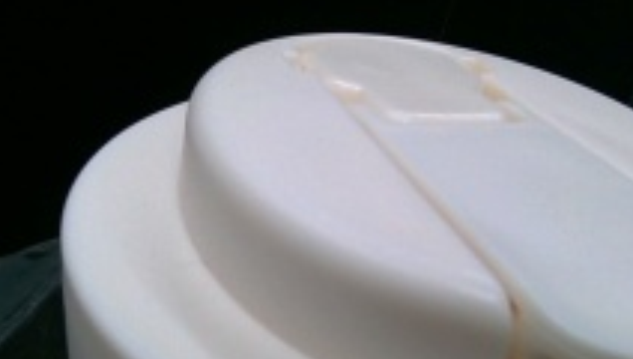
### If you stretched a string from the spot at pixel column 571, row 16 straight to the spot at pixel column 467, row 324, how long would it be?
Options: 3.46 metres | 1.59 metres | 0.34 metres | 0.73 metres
1.59 metres

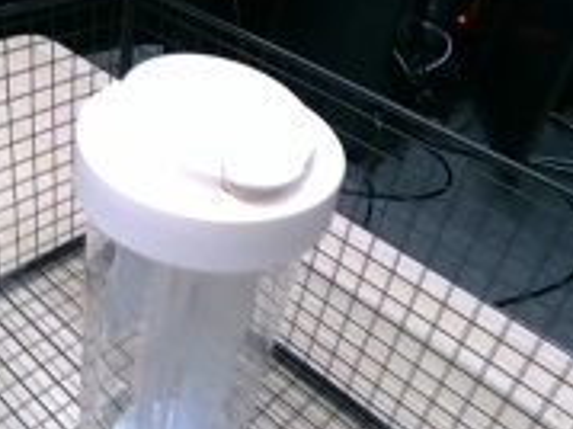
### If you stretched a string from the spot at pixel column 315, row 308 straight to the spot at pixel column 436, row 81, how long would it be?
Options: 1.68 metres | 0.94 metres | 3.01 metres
1.68 metres

